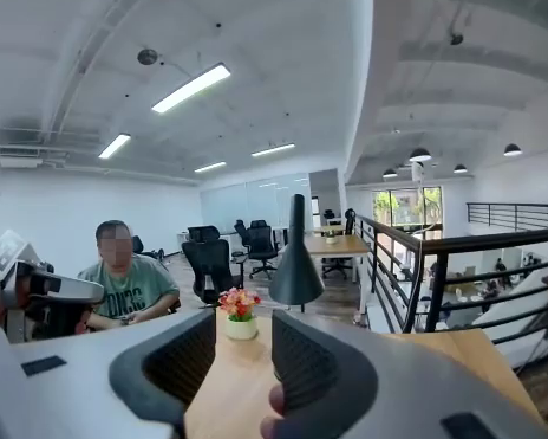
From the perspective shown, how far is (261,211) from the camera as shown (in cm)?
557.7

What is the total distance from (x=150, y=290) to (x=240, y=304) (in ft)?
2.159

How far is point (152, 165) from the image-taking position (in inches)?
177.97

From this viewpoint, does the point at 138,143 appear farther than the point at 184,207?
No

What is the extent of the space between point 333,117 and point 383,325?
183.15 inches

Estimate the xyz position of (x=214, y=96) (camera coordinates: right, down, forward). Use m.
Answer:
(-1.100, -2.449, 2.975)

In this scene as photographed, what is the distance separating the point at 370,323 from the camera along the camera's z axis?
1.475 metres

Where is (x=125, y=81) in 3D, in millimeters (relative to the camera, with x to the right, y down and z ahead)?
(-2265, -2282, 1813)

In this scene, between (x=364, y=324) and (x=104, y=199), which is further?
(x=104, y=199)

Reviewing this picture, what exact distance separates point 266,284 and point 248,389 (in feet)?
8.621

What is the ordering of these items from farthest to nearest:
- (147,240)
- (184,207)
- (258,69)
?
1. (184,207)
2. (147,240)
3. (258,69)

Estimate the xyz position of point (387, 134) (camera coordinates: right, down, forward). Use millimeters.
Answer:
(3134, -2275, 4261)

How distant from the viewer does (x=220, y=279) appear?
1697 mm

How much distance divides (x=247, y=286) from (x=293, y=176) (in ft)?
11.898

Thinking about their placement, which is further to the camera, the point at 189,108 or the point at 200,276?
the point at 189,108

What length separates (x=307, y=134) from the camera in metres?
5.009

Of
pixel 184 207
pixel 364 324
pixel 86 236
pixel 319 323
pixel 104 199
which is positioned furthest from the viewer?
pixel 184 207

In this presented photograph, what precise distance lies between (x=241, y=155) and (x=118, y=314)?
559.8cm

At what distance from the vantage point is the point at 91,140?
9.016ft

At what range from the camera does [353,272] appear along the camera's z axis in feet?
8.870

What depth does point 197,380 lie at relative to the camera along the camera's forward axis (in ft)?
0.237

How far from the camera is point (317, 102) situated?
360.3cm

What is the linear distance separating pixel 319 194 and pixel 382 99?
4.064 metres
